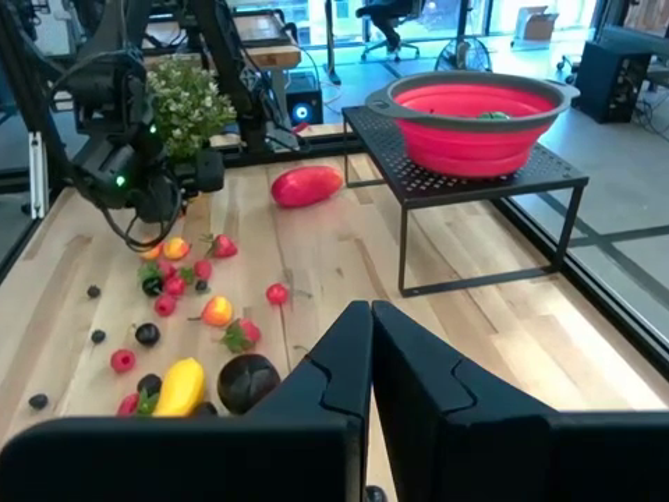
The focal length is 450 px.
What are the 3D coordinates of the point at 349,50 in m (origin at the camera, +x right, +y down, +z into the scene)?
(0.148, -2.033, 4.598)

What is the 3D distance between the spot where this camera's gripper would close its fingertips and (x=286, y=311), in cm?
43.5

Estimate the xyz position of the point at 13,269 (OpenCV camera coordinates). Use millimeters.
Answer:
(-444, 26, 620)

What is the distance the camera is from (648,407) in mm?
411

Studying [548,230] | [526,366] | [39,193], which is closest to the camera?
[526,366]

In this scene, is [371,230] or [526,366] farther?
[371,230]

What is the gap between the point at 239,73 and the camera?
74.1cm

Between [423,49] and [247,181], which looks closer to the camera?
[247,181]

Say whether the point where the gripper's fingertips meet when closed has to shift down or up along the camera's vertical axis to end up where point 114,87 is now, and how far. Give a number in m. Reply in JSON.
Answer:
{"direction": "up", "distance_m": 0.200}

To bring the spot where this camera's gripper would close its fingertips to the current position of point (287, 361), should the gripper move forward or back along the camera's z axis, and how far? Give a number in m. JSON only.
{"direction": "forward", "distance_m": 0.363}

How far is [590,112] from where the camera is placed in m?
3.215

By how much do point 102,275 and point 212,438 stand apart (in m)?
0.644

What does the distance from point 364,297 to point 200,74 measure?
0.445 meters

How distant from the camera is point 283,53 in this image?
1.516 m

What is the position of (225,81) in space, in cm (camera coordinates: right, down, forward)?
(-18.2, -28.1, 75.1)

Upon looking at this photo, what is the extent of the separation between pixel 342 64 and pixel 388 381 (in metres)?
4.702

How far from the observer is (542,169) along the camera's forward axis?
51.0 cm

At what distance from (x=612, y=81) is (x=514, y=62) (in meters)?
1.117

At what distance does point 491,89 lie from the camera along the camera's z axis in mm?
573

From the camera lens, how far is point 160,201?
1.962 ft

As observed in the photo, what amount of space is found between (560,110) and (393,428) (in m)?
0.450

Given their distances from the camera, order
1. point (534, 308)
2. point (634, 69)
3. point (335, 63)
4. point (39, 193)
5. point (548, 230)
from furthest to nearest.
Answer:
point (335, 63) → point (634, 69) → point (39, 193) → point (548, 230) → point (534, 308)

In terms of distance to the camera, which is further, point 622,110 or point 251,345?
point 622,110

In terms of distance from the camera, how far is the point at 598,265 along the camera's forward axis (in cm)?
191.5

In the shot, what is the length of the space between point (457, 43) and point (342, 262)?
12.827ft

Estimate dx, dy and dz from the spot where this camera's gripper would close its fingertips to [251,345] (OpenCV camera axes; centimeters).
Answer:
(-9.9, 8.2, 37.5)

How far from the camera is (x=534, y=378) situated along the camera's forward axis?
0.444m
